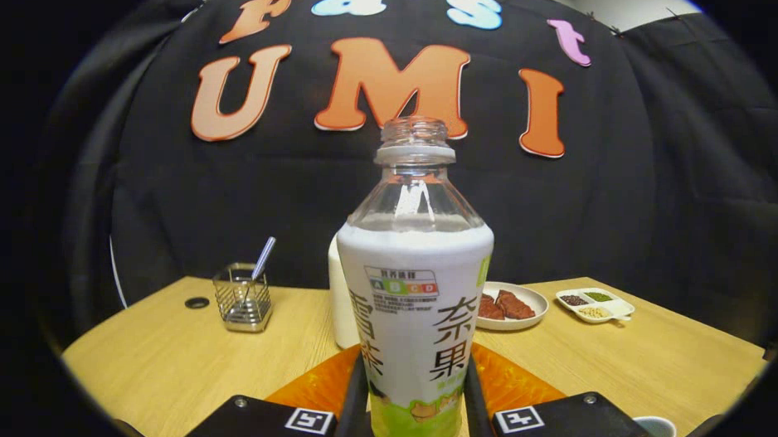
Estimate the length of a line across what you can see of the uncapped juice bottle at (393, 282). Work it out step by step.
Physical size ≈ 4.9 cm
Edges: (342, 273), (480, 299)
Size in pixels = sqrt((480 - 342)^2 + (299 - 273)^2) = 140 px
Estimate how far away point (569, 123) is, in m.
0.639
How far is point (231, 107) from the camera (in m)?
0.468
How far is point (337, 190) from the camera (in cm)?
54.6
